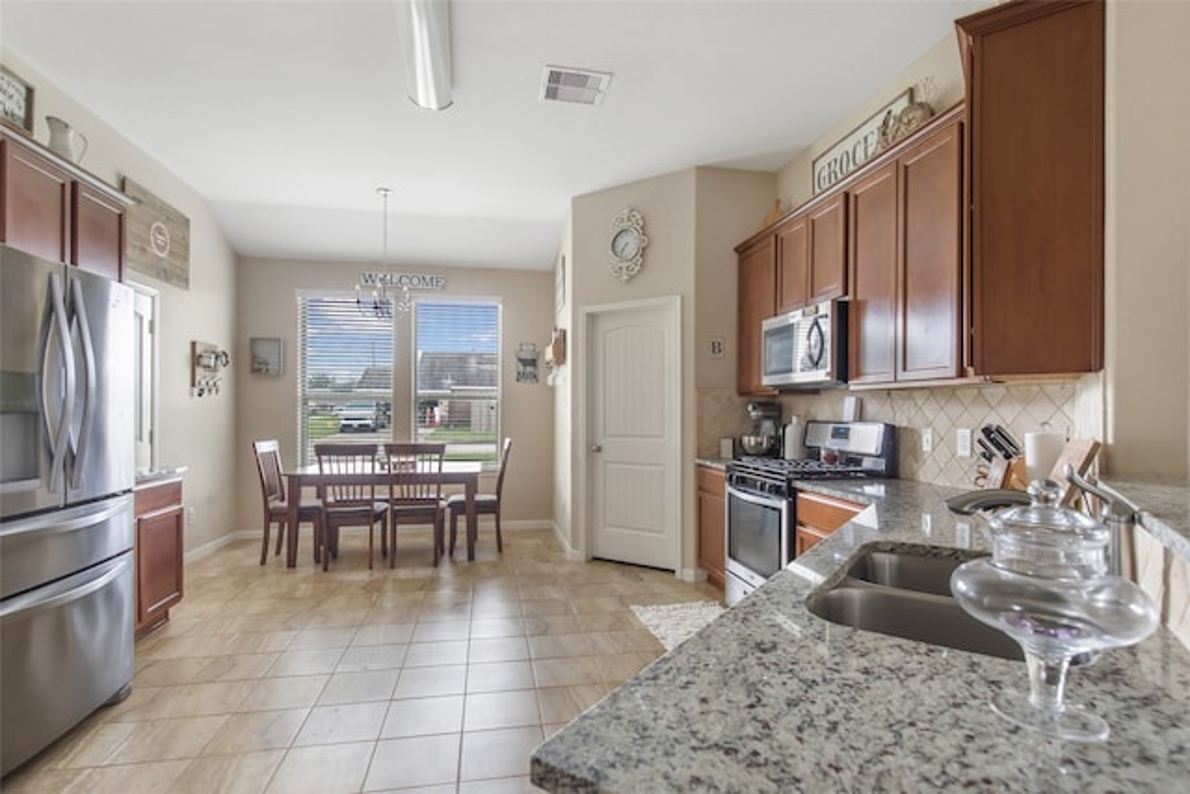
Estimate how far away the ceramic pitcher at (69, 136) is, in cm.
251.1
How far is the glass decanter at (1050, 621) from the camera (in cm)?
68.2
